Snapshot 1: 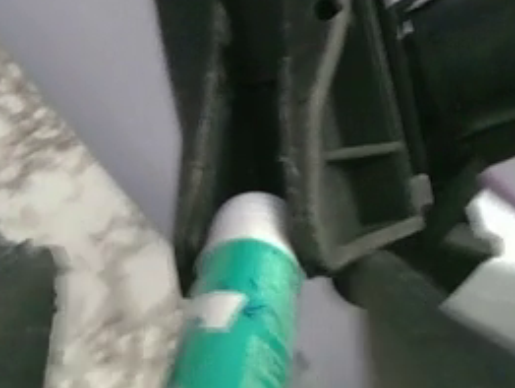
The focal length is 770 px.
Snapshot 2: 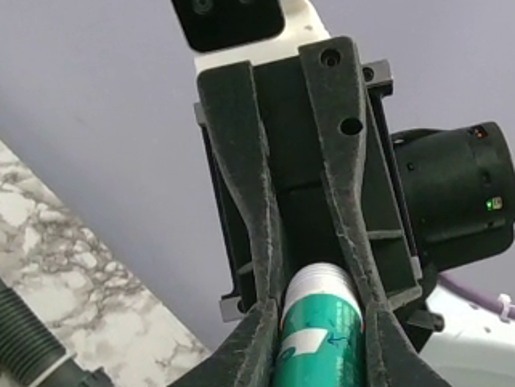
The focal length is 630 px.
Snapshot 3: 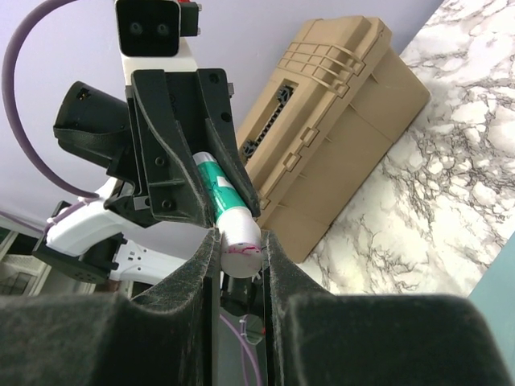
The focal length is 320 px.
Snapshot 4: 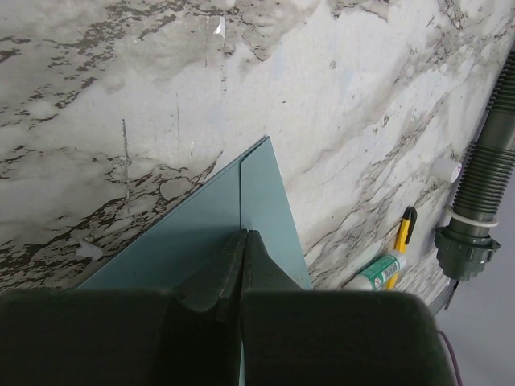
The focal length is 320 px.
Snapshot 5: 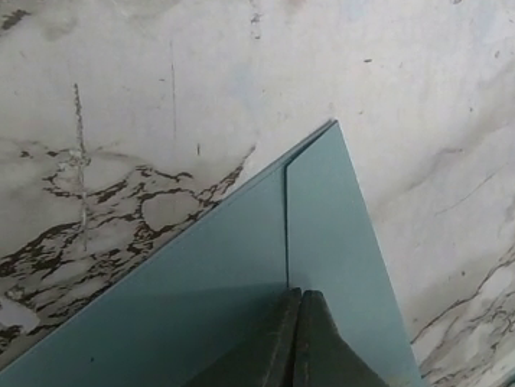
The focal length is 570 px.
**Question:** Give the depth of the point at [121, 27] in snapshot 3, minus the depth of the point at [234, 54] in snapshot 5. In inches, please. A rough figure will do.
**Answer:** 4

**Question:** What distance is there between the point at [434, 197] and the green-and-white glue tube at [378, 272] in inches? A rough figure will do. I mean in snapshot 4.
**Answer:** 5

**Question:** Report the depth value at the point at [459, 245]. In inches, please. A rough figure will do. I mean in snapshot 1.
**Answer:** 13

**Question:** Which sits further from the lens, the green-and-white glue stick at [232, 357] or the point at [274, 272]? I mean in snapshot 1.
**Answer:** point at [274, 272]

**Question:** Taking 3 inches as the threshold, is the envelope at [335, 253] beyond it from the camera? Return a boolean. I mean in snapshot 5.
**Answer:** True

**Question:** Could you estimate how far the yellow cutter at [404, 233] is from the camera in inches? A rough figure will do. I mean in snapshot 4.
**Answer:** 12

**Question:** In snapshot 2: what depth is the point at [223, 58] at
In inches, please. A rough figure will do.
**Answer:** 11

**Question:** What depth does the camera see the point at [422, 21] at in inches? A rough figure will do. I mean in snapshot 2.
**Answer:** 27

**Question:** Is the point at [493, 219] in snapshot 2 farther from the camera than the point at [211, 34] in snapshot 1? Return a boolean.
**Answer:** True

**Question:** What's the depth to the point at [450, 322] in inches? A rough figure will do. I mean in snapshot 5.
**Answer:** 8

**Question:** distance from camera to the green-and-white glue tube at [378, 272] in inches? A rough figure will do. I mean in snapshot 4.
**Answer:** 11

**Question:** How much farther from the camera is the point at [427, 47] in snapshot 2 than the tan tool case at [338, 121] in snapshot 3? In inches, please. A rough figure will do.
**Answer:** 7

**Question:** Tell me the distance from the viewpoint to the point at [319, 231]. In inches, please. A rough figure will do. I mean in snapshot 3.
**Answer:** 25

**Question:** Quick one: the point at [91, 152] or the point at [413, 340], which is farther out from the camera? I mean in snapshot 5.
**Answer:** point at [413, 340]

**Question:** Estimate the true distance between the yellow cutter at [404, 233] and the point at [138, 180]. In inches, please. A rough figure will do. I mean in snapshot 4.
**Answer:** 11

